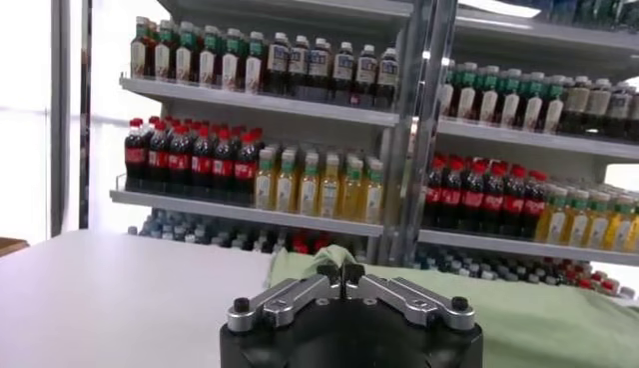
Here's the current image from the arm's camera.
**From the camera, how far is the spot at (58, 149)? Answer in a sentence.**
The spot at (58, 149) has a depth from the camera of 171.9 centimeters.

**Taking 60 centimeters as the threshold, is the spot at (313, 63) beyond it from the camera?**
yes

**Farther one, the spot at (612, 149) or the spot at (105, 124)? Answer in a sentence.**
Between the spot at (612, 149) and the spot at (105, 124), the more distant from the lens is the spot at (105, 124).

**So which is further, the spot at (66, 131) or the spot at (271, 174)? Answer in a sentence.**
Given the spot at (66, 131) and the spot at (271, 174), the farther one from the lens is the spot at (66, 131).

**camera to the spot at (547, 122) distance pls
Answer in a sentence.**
The camera is separated from the spot at (547, 122) by 107.5 centimeters.

